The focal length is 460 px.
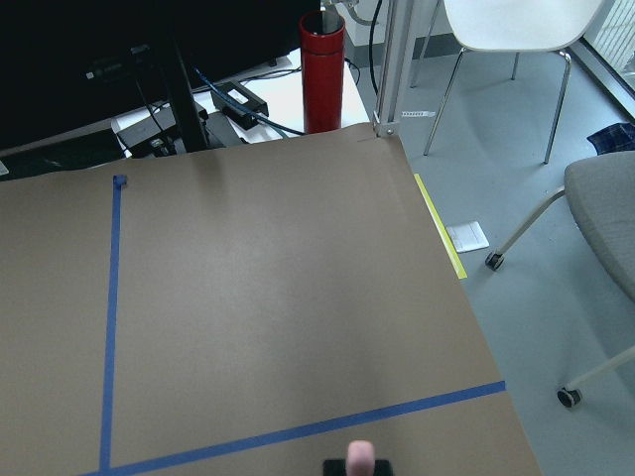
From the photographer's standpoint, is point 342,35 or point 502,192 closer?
point 342,35

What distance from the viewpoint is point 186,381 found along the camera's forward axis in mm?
474

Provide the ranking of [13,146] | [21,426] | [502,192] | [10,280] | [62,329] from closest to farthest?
[21,426]
[62,329]
[10,280]
[13,146]
[502,192]

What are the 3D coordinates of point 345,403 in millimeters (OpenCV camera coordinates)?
(27, 167, 461)

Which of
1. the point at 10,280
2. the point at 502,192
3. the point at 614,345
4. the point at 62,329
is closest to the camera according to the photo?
the point at 62,329

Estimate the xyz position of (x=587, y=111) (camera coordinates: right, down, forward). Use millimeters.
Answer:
(1206, -561, 2052)

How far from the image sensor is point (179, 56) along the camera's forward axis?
55.1 centimetres

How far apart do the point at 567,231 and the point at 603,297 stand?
0.27 m

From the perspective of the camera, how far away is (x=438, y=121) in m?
1.81

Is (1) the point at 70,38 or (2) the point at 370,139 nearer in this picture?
(1) the point at 70,38

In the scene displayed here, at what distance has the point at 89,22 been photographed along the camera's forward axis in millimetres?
548

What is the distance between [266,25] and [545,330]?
1274 mm

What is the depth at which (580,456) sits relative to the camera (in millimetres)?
1254

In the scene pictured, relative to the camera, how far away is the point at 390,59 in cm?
56.9

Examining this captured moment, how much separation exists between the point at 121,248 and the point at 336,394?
0.32m

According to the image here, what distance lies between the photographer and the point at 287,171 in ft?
2.08

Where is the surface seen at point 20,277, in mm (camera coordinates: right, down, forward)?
(-355, 48, 545)

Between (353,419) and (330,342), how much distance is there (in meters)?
0.08

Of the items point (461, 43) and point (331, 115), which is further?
point (461, 43)

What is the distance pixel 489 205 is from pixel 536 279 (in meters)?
0.34

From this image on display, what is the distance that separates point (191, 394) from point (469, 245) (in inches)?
53.79

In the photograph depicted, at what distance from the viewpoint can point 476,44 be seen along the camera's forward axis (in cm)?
148.6

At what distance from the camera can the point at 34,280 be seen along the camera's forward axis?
1.778ft
